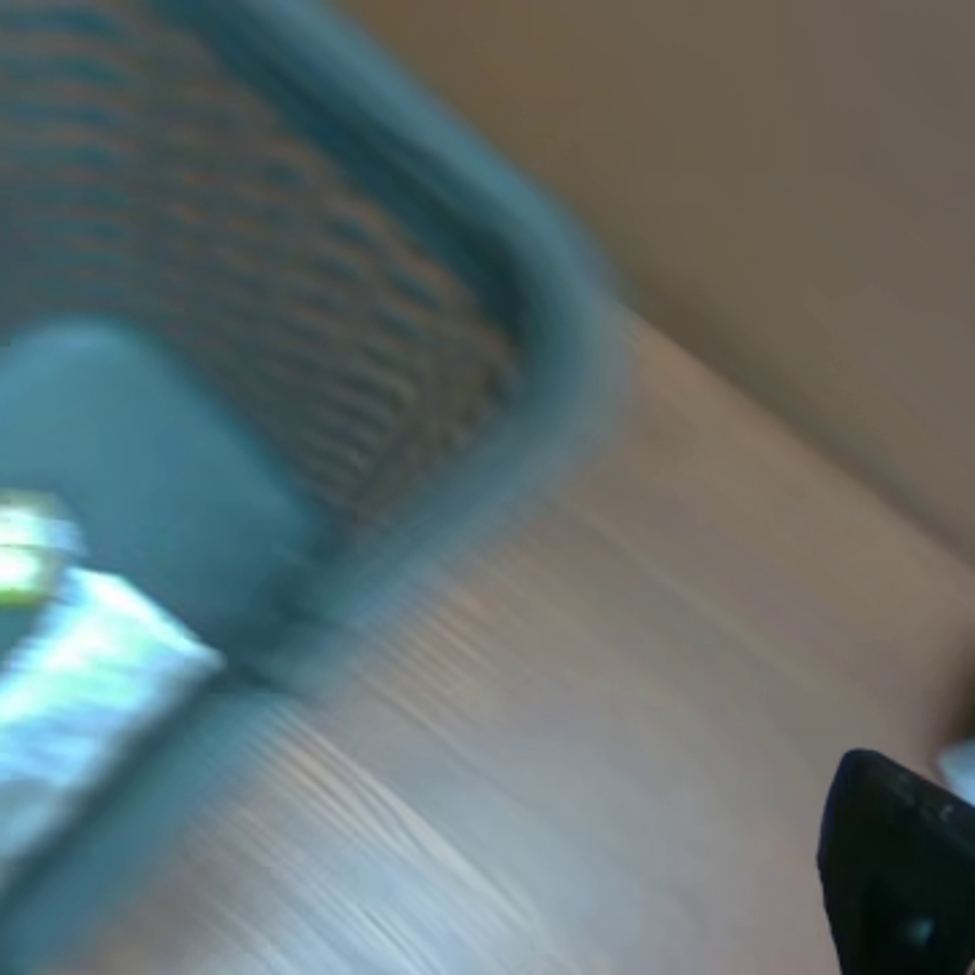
1. Which way does the basket at pixel [96, 253] need to move, left or right, to be horizontally centred in the photo?
(A) right (B) left
A
2. Which horizontal direction, as seen in the wrist camera image, should the white packet at pixel [106, 664] be moved so it's aligned with the gripper?
(A) left (B) right
B
3. Moving the white packet at pixel [106, 664] toward the basket at pixel [96, 253]: up or down, as seen in the picture?
(A) up (B) down
A
